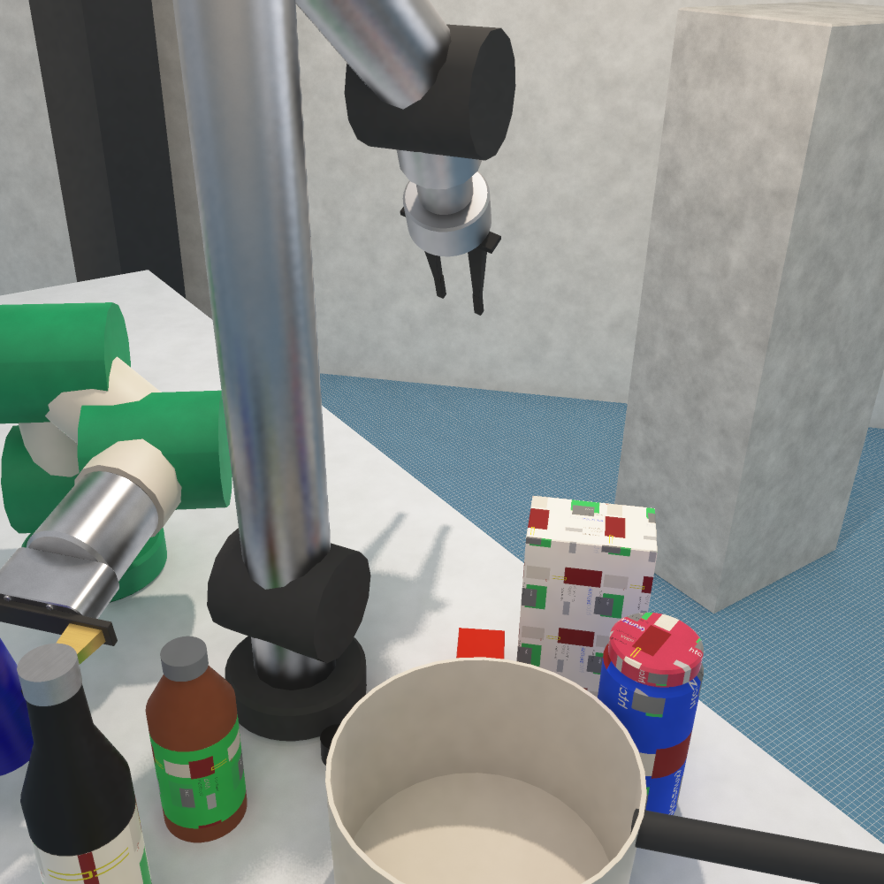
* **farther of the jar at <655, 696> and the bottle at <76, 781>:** The jar
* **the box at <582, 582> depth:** 74 centimeters
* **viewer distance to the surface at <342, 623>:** 75 centimeters
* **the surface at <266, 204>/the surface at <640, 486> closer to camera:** The surface at <266, 204>
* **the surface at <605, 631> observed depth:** 76 centimeters
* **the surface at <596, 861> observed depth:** 67 centimeters
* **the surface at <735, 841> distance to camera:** 54 centimeters
